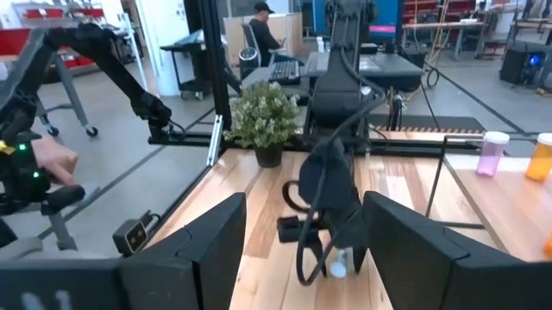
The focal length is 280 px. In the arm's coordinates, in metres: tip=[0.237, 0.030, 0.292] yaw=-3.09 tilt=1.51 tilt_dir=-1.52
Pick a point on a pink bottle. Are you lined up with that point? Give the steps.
Pink bottle: at (495, 139)
Where the gripper would land, going straight down: below the image
Offset right in the image ≈ 0.277 m
Offset up in the image ≈ 0.259 m
Image right, in the arm's axes = (cos(yaw), sin(yaw)) = (cos(-3.09), sin(-3.09)) = (-0.999, -0.052)
Image up, in the arm's axes = (-sin(yaw), cos(yaw)) = (0.052, -0.999)
Move = offset right · image right + offset up · image up = 0.277 · (-0.999, -0.052) + 0.259 · (0.052, -0.999) = (-0.263, -0.273) m
New position = tip + move = (0.237, 0.030) + (-0.263, -0.273) = (-0.026, -0.243) m
Distance to move = √((-0.263)² + (-0.273)²) = 0.379 m
Lined up (within 0.02 m)? 0.379 ≥ 0.02, so no
